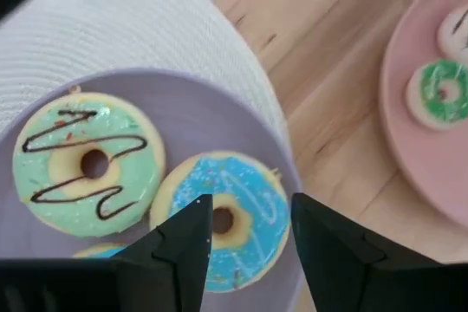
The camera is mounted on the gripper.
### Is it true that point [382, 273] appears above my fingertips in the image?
No

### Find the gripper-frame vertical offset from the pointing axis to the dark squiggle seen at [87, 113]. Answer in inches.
Up: 1.0 inches

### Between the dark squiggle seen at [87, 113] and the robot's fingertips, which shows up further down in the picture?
The robot's fingertips

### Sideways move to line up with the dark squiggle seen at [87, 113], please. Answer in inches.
Left: 3.5 inches

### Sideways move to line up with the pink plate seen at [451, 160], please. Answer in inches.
Right: 6.2 inches

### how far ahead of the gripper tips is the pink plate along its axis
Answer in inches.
4.0 inches

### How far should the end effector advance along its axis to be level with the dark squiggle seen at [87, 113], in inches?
2.2 inches

